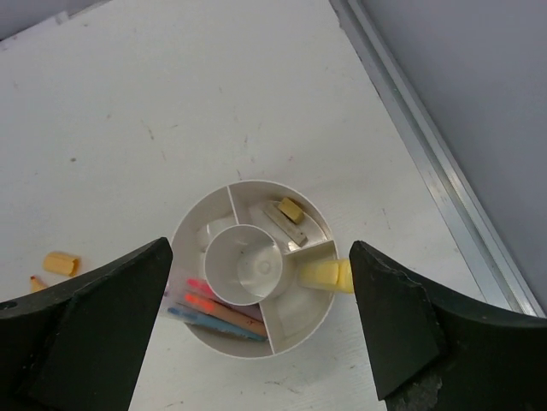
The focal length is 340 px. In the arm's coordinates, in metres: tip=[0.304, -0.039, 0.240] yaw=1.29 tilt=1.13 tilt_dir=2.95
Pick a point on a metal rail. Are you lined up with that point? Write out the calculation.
Metal rail: at (427, 163)
Going straight down, the gripper lands at: (299, 271)
Offset right in the picture: about 0.143 m
Offset up in the picture: about 0.125 m
Picture right, in the arm's axes = (cos(yaw), sin(yaw)) = (cos(1.29), sin(1.29)) = (0.277, 0.961)
Picture up, in the arm's axes = (-sin(yaw), cos(yaw)) = (-0.961, 0.277)
Move = offset right * picture right + offset up * picture up = 0.143 * (0.277, 0.961) + 0.125 * (-0.961, 0.277) = (-0.081, 0.172) m
New position = tip + move = (0.304, -0.039) + (-0.081, 0.172) = (0.223, 0.133) m
Distance to move = sqrt((-0.081)^2 + 0.172^2) = 0.190 m
Lined up (within 0.02 m)? 0.190 >= 0.02, so no
